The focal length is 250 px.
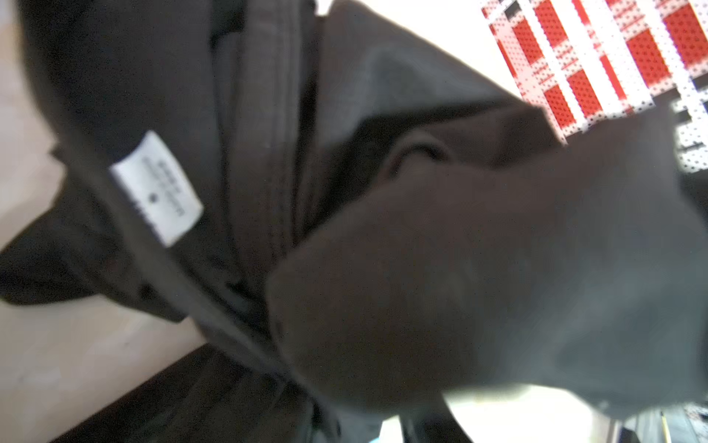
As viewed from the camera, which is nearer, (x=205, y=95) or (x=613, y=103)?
(x=205, y=95)

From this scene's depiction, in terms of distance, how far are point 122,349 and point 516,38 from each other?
1.953 feet

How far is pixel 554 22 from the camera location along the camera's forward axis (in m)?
0.384

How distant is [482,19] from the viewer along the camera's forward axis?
397mm

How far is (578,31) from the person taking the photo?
0.369 metres

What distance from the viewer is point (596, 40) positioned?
14.19 inches

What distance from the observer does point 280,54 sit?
68 millimetres

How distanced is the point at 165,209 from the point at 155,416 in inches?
3.97

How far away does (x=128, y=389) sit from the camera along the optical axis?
11.0 centimetres

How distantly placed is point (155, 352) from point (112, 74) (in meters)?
0.112

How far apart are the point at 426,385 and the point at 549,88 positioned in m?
0.532

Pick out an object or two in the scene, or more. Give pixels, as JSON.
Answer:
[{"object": "black fabric", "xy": [421, 268]}]

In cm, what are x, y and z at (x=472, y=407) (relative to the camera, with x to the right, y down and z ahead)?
(9.4, 14.5, 20.6)

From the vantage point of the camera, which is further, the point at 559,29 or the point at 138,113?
the point at 559,29

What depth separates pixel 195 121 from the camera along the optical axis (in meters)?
0.067

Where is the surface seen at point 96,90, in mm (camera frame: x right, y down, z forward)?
(-69, -32, 65)

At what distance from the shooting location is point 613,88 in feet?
1.198

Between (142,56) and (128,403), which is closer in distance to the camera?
(142,56)
